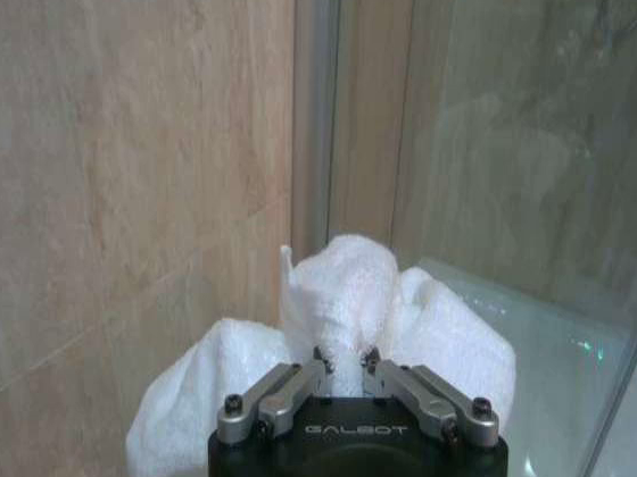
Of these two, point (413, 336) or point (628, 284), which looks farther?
point (628, 284)

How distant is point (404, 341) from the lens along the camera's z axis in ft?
0.615

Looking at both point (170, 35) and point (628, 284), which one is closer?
point (170, 35)

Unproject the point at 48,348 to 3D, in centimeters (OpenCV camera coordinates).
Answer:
(-17.6, 5.4, 24.4)

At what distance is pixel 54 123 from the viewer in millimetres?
218

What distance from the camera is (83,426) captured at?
0.281 metres

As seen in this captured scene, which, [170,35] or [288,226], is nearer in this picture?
[170,35]

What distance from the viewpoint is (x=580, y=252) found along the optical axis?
0.335 metres

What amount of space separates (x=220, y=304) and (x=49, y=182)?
0.197 metres

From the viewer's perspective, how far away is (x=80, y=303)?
25.7 centimetres

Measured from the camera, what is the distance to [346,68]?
399 mm

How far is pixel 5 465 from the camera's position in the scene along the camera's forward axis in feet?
0.779

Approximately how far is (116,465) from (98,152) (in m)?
0.203

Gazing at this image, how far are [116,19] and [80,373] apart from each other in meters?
0.186

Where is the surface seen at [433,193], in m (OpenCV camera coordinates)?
(0.126, -0.037, 0.389)

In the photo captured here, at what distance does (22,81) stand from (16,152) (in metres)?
0.029

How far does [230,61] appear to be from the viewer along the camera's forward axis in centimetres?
32.9
